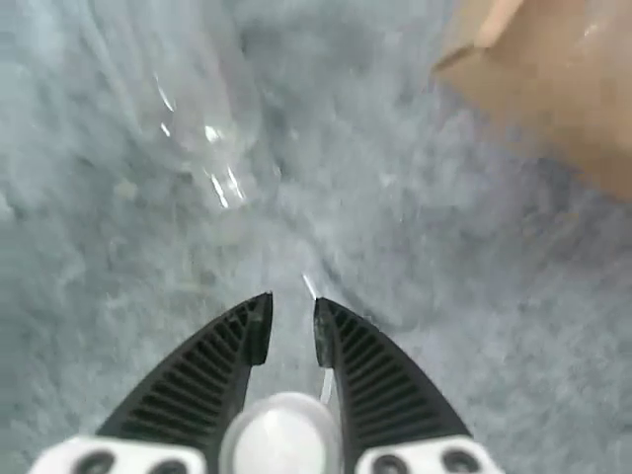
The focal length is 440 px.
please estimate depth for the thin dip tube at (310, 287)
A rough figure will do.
about 17 centimeters
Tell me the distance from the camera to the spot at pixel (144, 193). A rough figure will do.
about 17 centimeters
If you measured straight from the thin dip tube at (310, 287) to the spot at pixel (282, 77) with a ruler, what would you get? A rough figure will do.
about 8 centimeters
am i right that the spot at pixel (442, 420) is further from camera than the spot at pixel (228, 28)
no
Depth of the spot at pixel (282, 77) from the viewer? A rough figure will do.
about 16 centimeters
